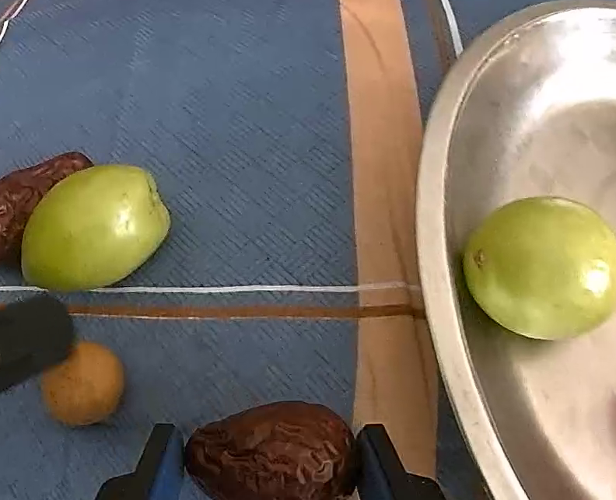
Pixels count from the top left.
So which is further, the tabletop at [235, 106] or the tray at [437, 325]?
the tabletop

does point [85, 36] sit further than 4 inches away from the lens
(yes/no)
yes

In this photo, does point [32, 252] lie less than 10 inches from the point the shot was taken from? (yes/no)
yes

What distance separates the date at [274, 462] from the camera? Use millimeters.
95 millimeters

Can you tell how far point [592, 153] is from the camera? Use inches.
6.0 inches

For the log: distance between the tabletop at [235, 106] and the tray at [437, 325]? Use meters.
0.111 meters

